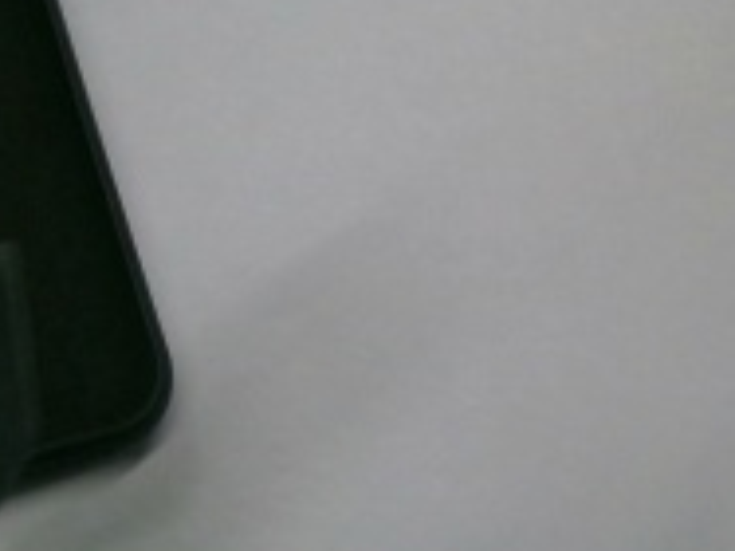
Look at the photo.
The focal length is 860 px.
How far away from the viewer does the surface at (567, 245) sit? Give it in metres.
0.194 m

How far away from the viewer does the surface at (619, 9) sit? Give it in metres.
0.238 m

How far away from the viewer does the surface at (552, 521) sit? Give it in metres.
0.163 m

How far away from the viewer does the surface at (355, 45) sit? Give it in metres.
0.201 m

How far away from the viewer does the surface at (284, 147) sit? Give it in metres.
0.182 m

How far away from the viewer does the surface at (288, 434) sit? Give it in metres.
0.155 m

